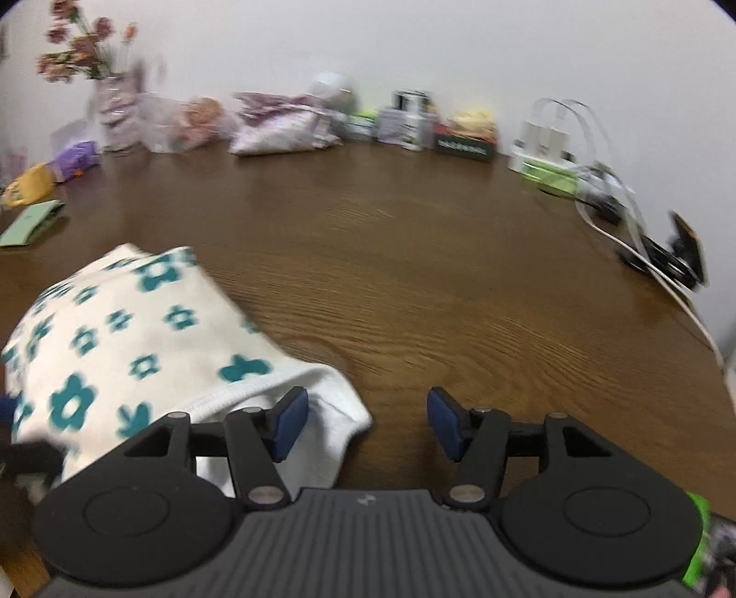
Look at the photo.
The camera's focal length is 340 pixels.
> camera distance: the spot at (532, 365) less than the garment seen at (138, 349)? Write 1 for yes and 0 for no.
0
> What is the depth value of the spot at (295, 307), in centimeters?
22.8
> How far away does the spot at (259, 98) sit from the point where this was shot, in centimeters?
44.9
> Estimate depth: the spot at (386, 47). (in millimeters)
501
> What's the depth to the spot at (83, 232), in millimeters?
332
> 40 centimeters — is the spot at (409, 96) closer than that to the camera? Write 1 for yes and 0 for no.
0
